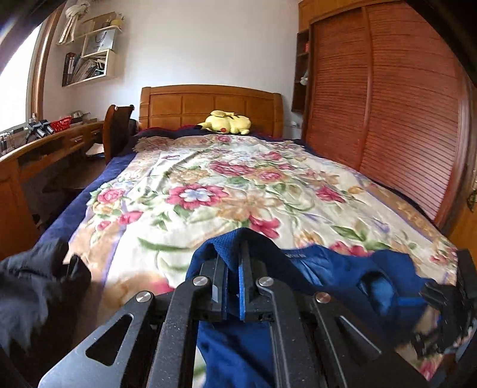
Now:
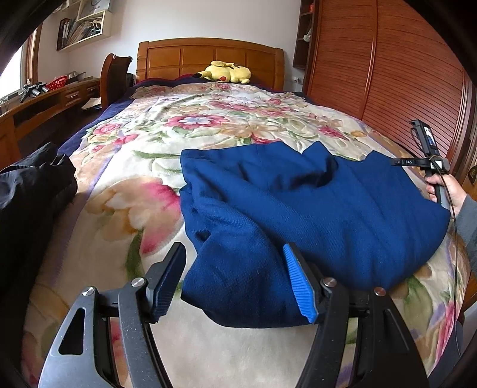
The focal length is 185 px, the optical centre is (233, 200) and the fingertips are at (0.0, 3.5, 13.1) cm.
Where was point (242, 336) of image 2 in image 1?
out of view
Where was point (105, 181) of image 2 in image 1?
[117, 272]
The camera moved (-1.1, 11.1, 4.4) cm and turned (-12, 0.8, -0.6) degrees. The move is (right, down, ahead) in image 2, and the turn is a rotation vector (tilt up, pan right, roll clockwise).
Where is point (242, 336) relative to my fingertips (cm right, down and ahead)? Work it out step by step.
Same point in image 1: out of view, so can't triangulate
Depth ≈ 12.2 cm
Right of the camera ≈ 0.8 cm
Down from the camera ≈ 11.2 cm
Offset = (right, down, depth) − fingertips = (0.8, 11.2, 12.2) − (0.0, 3.5, 13.1) = (0.8, 7.7, -0.9) cm
Between the fingers? no
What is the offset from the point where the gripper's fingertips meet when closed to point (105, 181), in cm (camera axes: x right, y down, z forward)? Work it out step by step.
Same point in image 1: (117, 272)
Lens distortion: too large to triangulate
Depth ≈ 26.2 cm
Right of the camera ≈ -22.0 cm
Down from the camera ≈ -3.4 cm
Offset = (right, down, depth) − fingertips = (-22.0, -3.4, 26.2) − (0.0, 3.5, 13.1) = (-22.0, -6.9, 13.1) cm
Between the fingers? no
